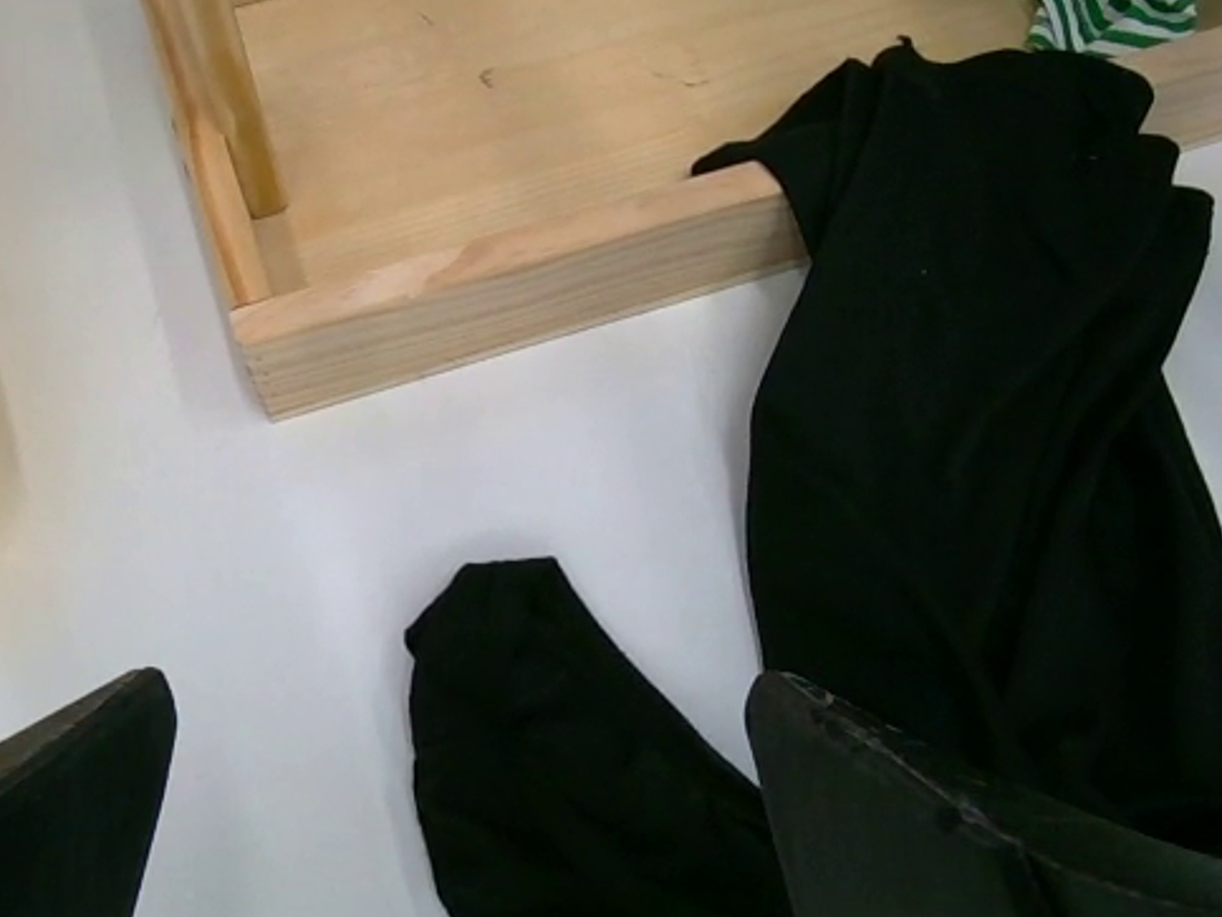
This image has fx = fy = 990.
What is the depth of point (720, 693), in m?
0.342
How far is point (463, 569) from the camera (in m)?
0.349
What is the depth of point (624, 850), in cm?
31.3
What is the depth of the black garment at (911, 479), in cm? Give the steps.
Real size ≈ 16.1 cm
Edges: (748, 501), (1188, 444)
Apparent size = √((1188 − 748)² + (501 − 444)²) = 444 px
Distance = focal length × real size ÷ apparent size = 990 × 16.1 ÷ 444 = 35.9 cm
